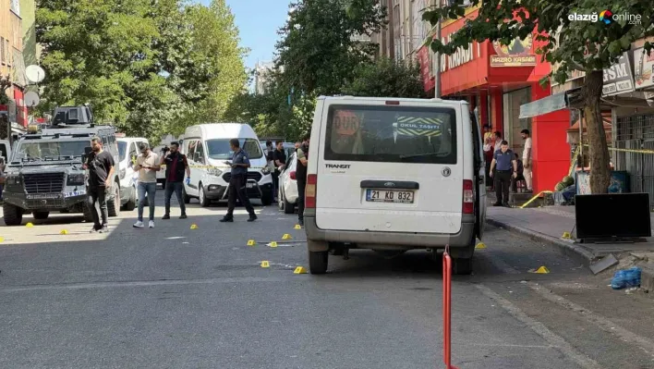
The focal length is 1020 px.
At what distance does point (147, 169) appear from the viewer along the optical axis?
20594 millimetres

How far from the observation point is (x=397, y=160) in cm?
1145

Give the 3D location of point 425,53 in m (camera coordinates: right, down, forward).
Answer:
(3.92, -5.23, 40.56)

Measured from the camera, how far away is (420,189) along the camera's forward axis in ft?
37.4

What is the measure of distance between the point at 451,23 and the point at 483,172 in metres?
21.0

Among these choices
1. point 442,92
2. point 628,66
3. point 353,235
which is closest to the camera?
point 353,235

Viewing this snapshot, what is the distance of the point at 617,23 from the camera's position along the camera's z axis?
10766mm

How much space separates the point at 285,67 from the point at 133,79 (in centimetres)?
916

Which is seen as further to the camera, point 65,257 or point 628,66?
point 628,66

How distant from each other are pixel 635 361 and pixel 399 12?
48791 millimetres

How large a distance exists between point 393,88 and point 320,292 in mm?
31957

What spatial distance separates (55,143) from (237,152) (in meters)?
4.70

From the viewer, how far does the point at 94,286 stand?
37.1 feet

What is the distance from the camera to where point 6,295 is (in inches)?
424

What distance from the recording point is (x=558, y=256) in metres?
14.3

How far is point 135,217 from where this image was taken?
24078 mm

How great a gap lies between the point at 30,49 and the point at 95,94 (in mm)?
12578

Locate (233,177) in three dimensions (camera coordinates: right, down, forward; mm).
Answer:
(-1994, -157, 21625)

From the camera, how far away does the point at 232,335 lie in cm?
800

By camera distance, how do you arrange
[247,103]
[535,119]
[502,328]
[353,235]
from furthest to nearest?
[247,103], [535,119], [353,235], [502,328]

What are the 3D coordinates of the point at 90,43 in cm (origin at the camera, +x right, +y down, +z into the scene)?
(-1058, -634, 4559)

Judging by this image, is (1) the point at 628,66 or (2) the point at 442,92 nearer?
(1) the point at 628,66

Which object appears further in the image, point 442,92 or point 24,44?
point 24,44
